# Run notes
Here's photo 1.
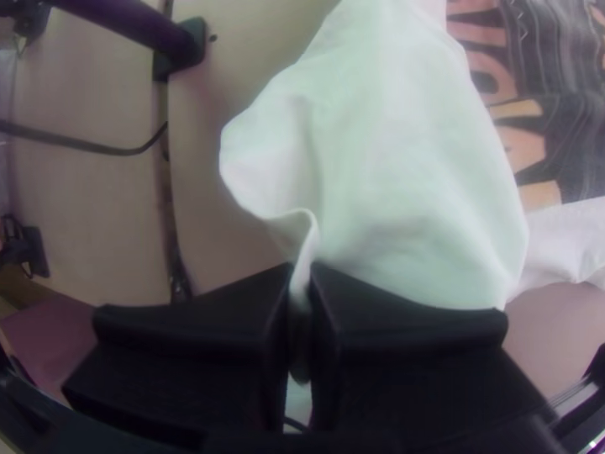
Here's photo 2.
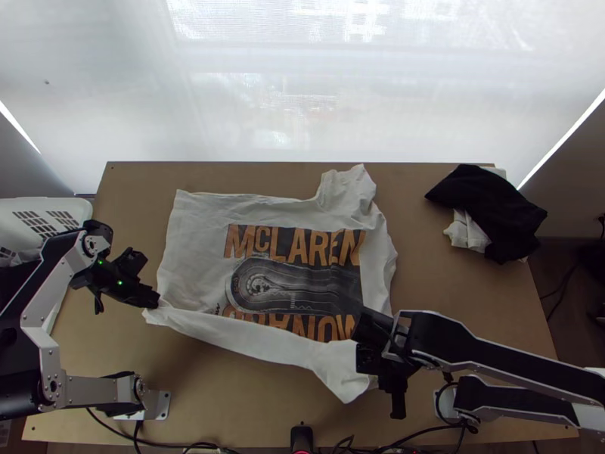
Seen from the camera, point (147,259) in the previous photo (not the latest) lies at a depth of 0.243 m.
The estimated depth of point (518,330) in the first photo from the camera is 0.191 m.
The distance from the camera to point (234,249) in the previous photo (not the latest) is 0.220 m.
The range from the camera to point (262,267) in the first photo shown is 0.218 m.
